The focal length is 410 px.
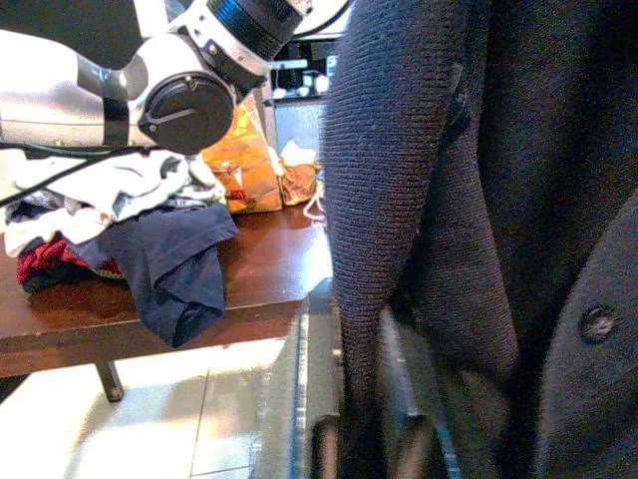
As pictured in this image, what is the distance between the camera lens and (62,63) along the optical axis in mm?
265

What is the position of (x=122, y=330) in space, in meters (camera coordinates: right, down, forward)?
(-0.274, 0.134, 0.554)

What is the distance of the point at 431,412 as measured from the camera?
6.3 centimetres

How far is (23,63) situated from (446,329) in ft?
0.977

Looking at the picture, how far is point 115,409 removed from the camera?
1.193 metres

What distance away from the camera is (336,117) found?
76 millimetres

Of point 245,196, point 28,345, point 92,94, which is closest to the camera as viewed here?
point 92,94

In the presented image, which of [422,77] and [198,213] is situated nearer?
[422,77]

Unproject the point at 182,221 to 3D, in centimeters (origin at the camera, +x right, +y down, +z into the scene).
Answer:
(-21.0, -2.1, 61.4)

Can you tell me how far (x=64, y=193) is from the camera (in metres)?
0.571

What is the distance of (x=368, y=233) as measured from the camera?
0.079 metres

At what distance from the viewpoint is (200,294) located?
0.568 metres

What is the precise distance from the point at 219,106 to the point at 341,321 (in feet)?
0.899

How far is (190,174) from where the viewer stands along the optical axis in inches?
27.88

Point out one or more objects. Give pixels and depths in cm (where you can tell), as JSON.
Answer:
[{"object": "brown tabletop", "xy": [248, 283], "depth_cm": 64.6}, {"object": "small dark button", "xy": [597, 324]}]

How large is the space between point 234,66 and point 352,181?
0.847 feet

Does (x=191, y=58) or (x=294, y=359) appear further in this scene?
(x=191, y=58)

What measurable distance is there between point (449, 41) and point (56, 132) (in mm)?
293
